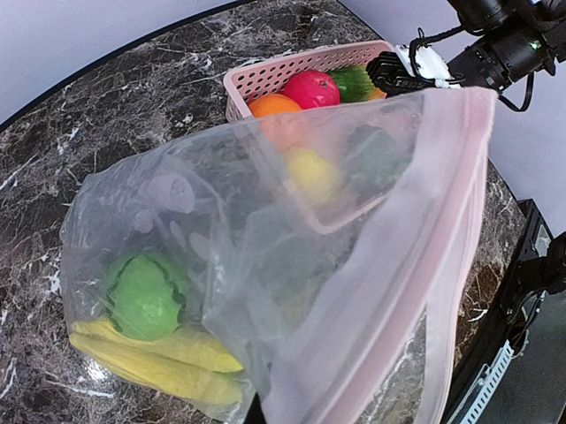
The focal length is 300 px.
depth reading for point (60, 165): 31.5cm
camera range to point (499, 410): 36.5cm
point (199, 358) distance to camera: 18.4cm
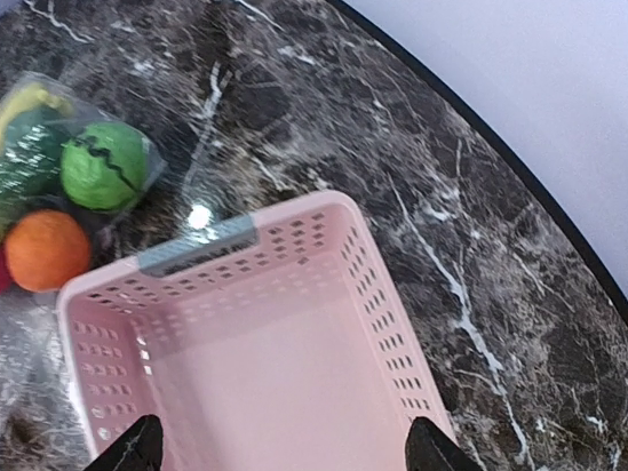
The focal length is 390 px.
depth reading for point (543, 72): 29.1cm
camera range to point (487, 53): 33.4cm
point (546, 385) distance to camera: 28.4cm
